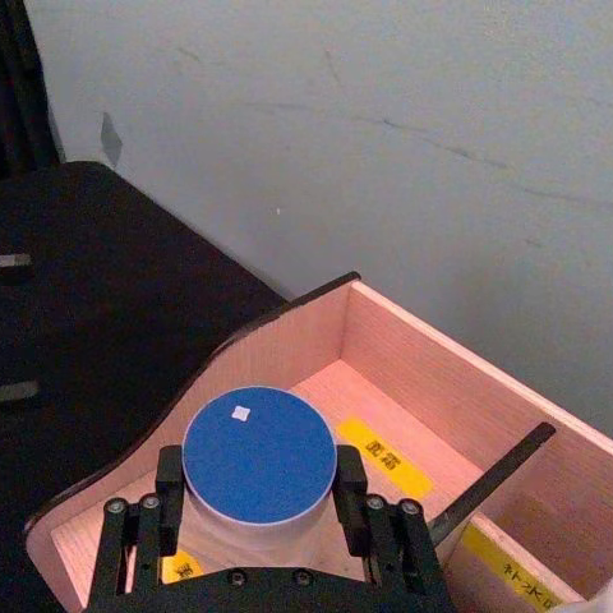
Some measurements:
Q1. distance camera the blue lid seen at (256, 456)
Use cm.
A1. 15.2 centimetres.

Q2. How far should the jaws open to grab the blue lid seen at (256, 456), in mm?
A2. 46 millimetres.

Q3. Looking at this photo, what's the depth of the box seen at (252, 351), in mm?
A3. 235 millimetres.

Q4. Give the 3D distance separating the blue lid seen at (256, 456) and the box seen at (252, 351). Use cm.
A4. 8.6 centimetres.

